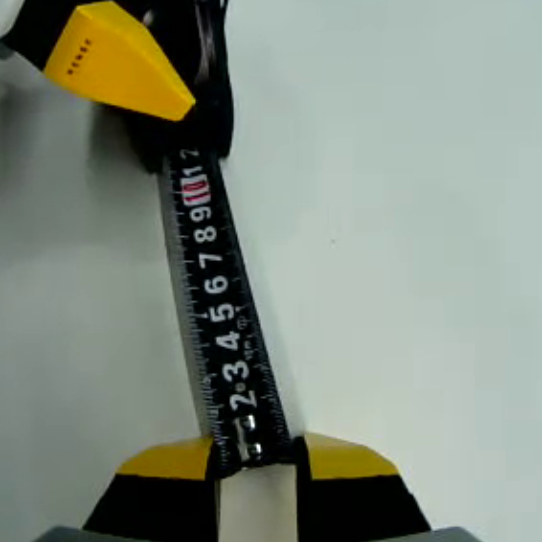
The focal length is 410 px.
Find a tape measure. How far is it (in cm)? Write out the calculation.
Position in the image: (219, 320)
Opposite edges: (180, 318), (252, 300)
Size in pixels = sqrt((252 - 180)^2 + (318 - 300)^2) = 74 px
Real size: about 2.5 cm
Depth = focal length * real size / size in pixels = 410 * 2.5 / 74 = 13.9 cm
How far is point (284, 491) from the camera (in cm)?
11.7
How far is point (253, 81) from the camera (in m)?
0.201
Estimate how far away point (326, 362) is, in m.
0.138
